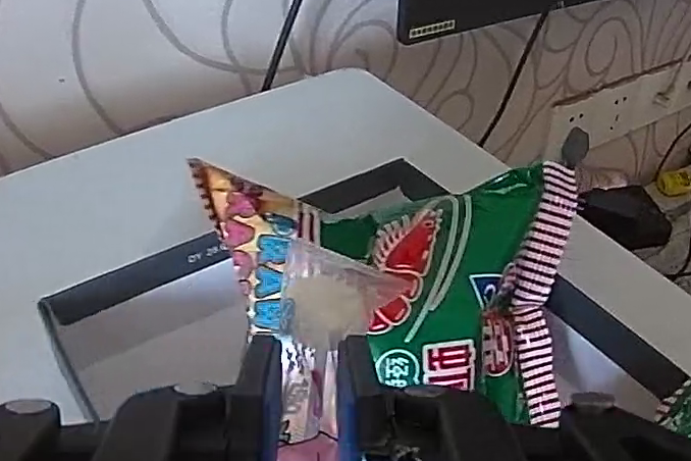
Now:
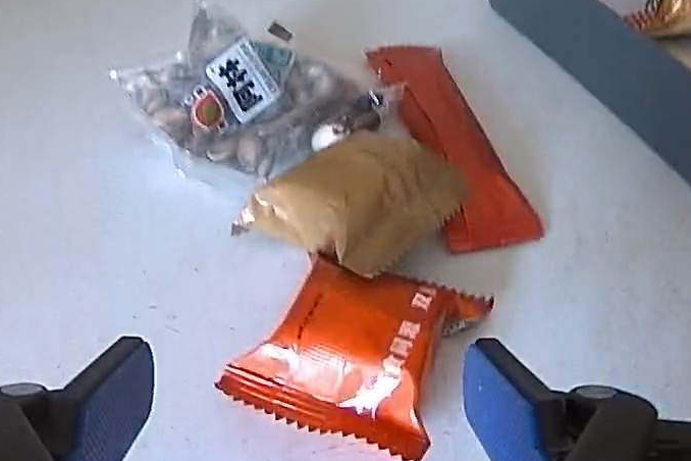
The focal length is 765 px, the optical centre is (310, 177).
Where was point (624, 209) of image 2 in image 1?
out of view
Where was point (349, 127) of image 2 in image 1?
out of view
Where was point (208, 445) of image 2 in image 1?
out of view
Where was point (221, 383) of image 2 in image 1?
out of view
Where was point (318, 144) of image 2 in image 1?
out of view
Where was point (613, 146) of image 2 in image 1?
out of view
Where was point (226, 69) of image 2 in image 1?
out of view
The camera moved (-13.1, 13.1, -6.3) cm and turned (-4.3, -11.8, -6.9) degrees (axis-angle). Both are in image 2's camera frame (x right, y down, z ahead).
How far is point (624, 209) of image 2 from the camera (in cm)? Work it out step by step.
Match in image 1: out of view, so can't triangulate
Depth ≈ 24.9 cm
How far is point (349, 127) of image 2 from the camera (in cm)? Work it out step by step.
Match in image 1: out of view, so can't triangulate
Depth ≈ 26.9 cm
